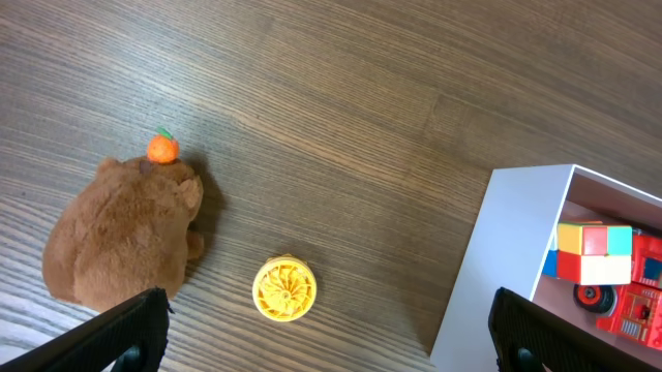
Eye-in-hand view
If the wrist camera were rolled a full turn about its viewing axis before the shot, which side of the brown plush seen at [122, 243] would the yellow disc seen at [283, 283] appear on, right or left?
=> right
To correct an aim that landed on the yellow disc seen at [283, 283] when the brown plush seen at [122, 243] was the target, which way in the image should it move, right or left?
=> left
